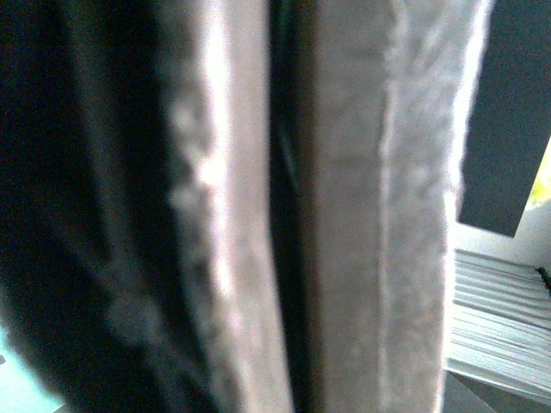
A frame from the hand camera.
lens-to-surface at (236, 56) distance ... 5.8 cm
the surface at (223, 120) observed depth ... 6.0 cm
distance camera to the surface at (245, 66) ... 5.9 cm
